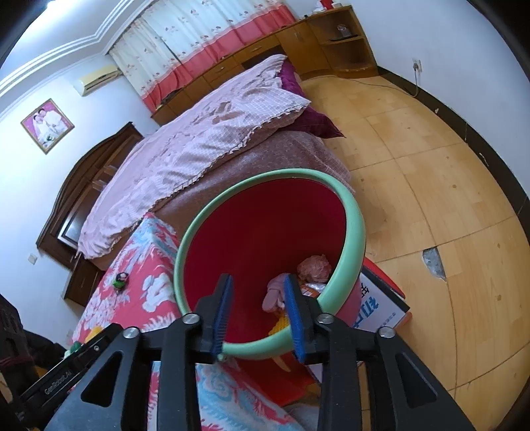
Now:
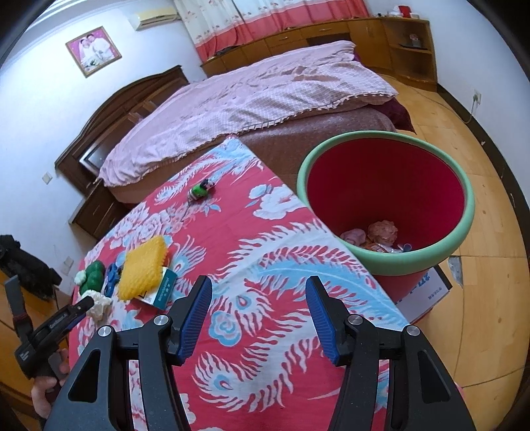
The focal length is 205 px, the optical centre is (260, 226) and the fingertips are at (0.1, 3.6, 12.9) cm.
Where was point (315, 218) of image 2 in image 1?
[170, 312]
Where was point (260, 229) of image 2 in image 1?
[144, 321]
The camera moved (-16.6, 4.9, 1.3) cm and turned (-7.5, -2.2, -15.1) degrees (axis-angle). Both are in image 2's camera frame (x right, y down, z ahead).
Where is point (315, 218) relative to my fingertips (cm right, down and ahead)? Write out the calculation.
Same point in image 1: (170, 312)
Lens distortion: too large to triangulate
Depth ~ 20.1 cm
Right of the camera ~ 5.5 cm
Down from the camera ~ -0.9 cm
Offset = (right, down, depth) - fingertips = (5.5, -0.9, 20.1) - (0.1, 3.6, 12.9) = (5.4, -4.5, 7.2) cm
Between the fingers? no
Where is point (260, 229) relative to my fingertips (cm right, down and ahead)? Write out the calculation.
Same point in image 1: (144, 321)
Lens distortion: too large to triangulate
Depth ~ 22.2 cm
Right of the camera = (x - centre x) * depth / focal length = (260 - 260) * 22.2 / 205 = 0.0 cm
Down from the camera = (y - centre y) * depth / focal length = (229 - 226) * 22.2 / 205 = 0.3 cm
Offset = (right, down, depth) - fingertips = (0.0, 0.3, 22.2) - (0.1, 3.6, 12.9) = (-0.1, -3.3, 9.3) cm
Between the fingers? no
